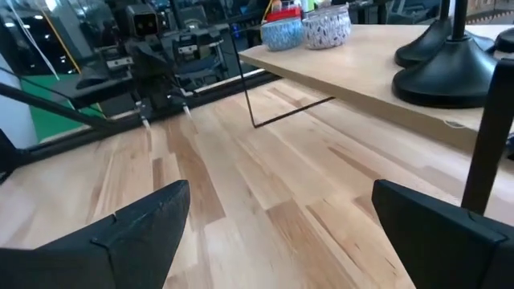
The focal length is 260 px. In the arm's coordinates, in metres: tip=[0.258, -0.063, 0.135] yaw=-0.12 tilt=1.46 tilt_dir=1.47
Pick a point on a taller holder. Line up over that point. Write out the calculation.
Taller holder: pixel (446, 83)
Going straight down, the gripper lands: below the picture
Error right in the picture ≈ 0.098 m
Error up in the picture ≈ 0.056 m
Picture right, in the arm's axes = (cos(yaw), sin(yaw)) = (cos(-0.12), sin(-0.12)) = (0.993, -0.120)
Picture up, in the arm's axes = (-sin(yaw), cos(yaw)) = (0.120, 0.993)
Move = error right × picture right + error up × picture up = 0.098 × (0.993, -0.120) + 0.056 × (0.120, 0.993) = (0.104, 0.044) m
New position = tip + move = (0.258, -0.063) + (0.104, 0.044) = (0.362, -0.019) m
Length of the move = √(0.104² + 0.044²) = 0.113 m
Lined up already (within 0.02 m)? 0.113 ≥ 0.02, so no
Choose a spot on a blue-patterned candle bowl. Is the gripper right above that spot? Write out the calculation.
Blue-patterned candle bowl: pixel (283, 31)
Going straight down, the gripper lands: below the picture
Error right in the picture ≈ 0.029 m
Error up in the picture ≈ 0.316 m
Picture right, in the arm's axes = (cos(yaw), sin(yaw)) = (cos(-0.12), sin(-0.12)) = (0.993, -0.120)
Picture up, in the arm's axes = (-sin(yaw), cos(yaw)) = (0.120, 0.993)
Move = error right × picture right + error up × picture up = 0.029 × (0.993, -0.120) + 0.316 × (0.120, 0.993) = (0.067, 0.310) m
New position = tip + move = (0.258, -0.063) + (0.067, 0.310) = (0.325, 0.247) m
Length of the move = √(0.067² + 0.310²) = 0.317 m
Lined up (within 0.02 m)? 0.317 ≥ 0.02, so no
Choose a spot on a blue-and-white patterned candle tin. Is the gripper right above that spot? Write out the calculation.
Blue-and-white patterned candle tin: pixel (327, 23)
Going straight down, the gripper lands: below the picture
Error right in the picture ≈ 0.079 m
Error up in the picture ≈ 0.256 m
Picture right, in the arm's axes = (cos(yaw), sin(yaw)) = (cos(-0.12), sin(-0.12)) = (0.993, -0.120)
Picture up, in the arm's axes = (-sin(yaw), cos(yaw)) = (0.120, 0.993)
Move = error right × picture right + error up × picture up = 0.079 × (0.993, -0.120) + 0.256 × (0.120, 0.993) = (0.109, 0.245) m
New position = tip + move = (0.258, -0.063) + (0.109, 0.245) = (0.367, 0.182) m
Length of the move = √(0.109² + 0.245²) = 0.268 m
Lined up (within 0.02 m)? 0.268 ≥ 0.02, so no
